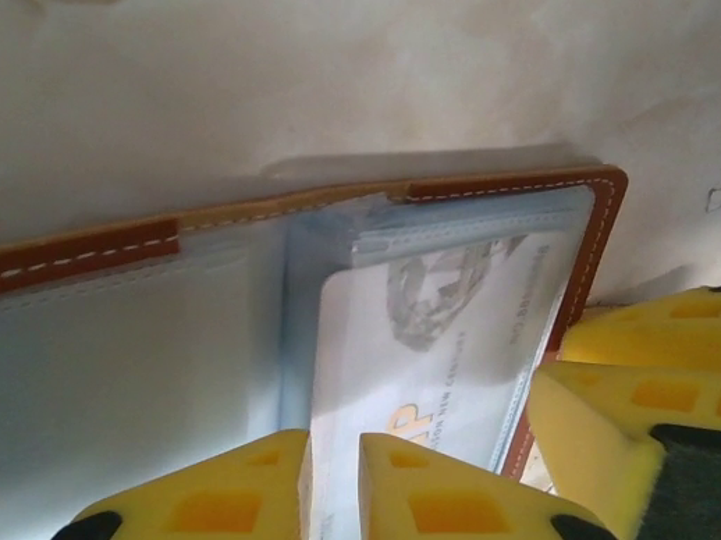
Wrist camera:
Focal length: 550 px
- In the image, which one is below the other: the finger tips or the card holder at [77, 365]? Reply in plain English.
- The finger tips appear below the card holder at [77, 365] in the image.
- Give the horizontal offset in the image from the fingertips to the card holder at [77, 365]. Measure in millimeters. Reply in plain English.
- The horizontal offset in the image from the tool tip to the card holder at [77, 365] is 43 mm left.
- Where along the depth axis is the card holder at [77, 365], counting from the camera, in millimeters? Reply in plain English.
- The card holder at [77, 365] appears at a camera distance of 90 mm.
